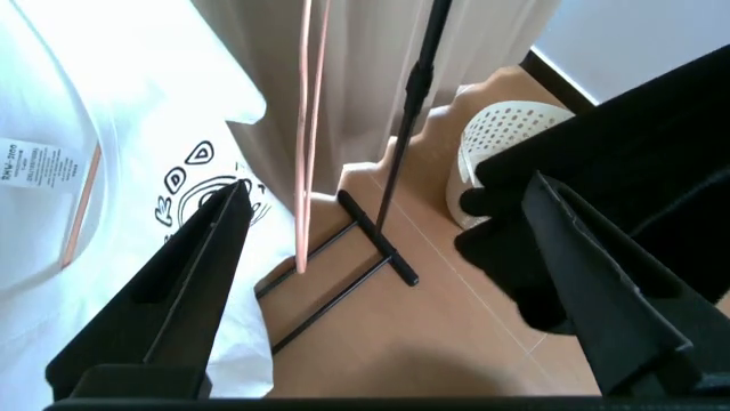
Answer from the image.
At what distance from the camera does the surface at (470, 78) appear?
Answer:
Close to 145.1 centimeters.
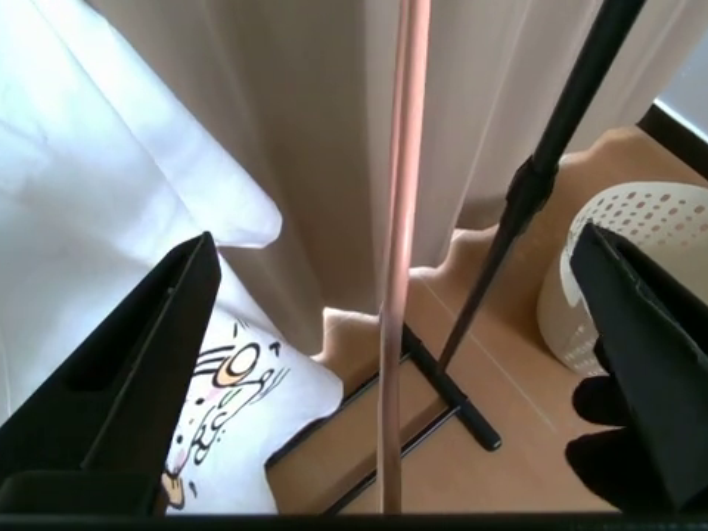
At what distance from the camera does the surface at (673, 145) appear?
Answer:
Close to 138.5 centimeters.
